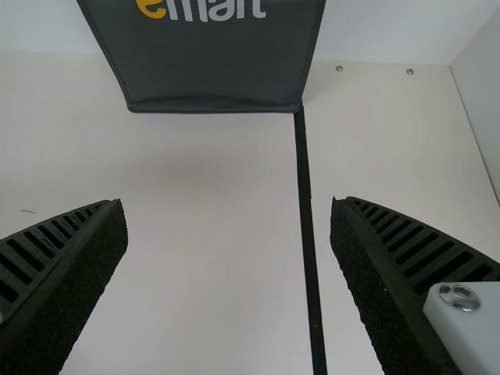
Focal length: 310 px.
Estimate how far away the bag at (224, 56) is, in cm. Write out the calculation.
Physical size ≈ 28.9 cm
Edges: (105, 56), (312, 56)
Size in the image = 312 − 105 = 207 px
Depth = focal length × physical size ÷ size in the image = 310 × 28.9 ÷ 207 = 43.3 cm
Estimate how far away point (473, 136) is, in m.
0.54
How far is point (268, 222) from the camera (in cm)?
45.2
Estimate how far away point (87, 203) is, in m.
0.45
